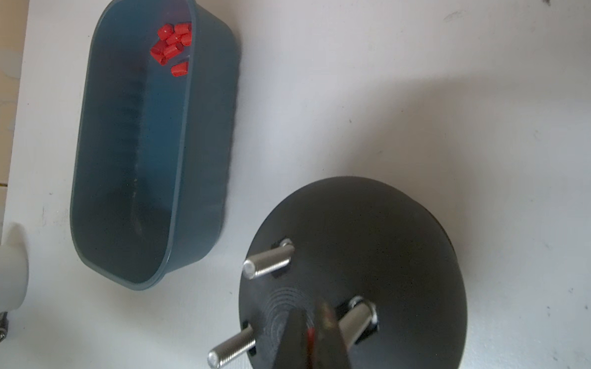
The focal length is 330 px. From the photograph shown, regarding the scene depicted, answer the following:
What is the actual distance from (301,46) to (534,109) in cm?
18.0

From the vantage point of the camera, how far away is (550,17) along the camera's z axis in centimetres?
18.6

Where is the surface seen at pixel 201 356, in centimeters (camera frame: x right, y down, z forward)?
(-9.0, 15.2, 35.0)

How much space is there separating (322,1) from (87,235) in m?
0.322

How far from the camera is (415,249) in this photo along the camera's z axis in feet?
0.494

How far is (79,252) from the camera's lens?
348 millimetres

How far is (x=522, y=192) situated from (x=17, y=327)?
72.2 cm

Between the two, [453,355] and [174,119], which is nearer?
[453,355]

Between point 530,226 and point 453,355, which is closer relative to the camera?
point 453,355

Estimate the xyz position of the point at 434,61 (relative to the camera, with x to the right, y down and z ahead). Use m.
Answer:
(0.098, -0.081, 0.223)

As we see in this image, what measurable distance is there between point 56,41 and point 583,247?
70.7 centimetres

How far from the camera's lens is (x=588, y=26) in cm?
17.7

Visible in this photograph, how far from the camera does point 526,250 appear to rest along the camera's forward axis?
20.0 cm

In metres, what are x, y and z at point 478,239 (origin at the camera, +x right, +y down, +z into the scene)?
(0.116, 0.031, 0.214)

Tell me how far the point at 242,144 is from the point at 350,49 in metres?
0.132

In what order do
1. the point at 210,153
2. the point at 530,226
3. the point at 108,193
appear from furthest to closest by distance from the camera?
the point at 108,193, the point at 210,153, the point at 530,226

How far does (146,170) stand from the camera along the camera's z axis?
39.8cm

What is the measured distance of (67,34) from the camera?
0.520 metres

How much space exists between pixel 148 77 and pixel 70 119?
0.668 ft

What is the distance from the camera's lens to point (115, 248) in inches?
14.86

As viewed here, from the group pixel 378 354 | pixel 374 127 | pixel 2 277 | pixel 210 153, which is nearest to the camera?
pixel 378 354

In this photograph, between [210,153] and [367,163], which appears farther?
[210,153]

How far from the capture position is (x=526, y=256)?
0.200 m
